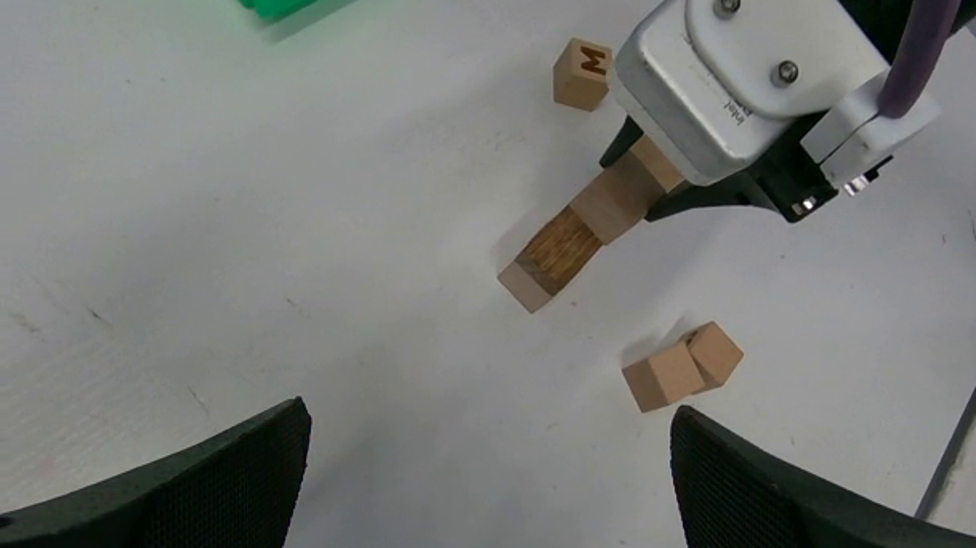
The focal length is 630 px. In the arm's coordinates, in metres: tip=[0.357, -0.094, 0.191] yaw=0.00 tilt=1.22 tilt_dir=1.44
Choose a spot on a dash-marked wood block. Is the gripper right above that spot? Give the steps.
Dash-marked wood block: pixel (717, 356)
Where the gripper would land: (375, 481)
Offset right in the image: about 0.193 m
Offset up in the image: about 0.081 m
Image right, in the arm's axes = (cos(yaw), sin(yaw)) = (cos(0.00), sin(0.00)) = (1.000, 0.000)
Image up, in the arm's axes = (-sin(yaw), cos(yaw)) = (0.000, 1.000)
Move = offset right * image right + offset up * image up = 0.193 * (1.000, 0.000) + 0.081 * (0.000, 1.000) = (0.193, 0.081) m
Goal = tip + move = (0.357, -0.094) + (0.193, 0.081) = (0.550, -0.013) m
Length of the move = sqrt(0.193^2 + 0.081^2) = 0.209 m
Lined up (within 0.02 m)? 0.209 >= 0.02, so no
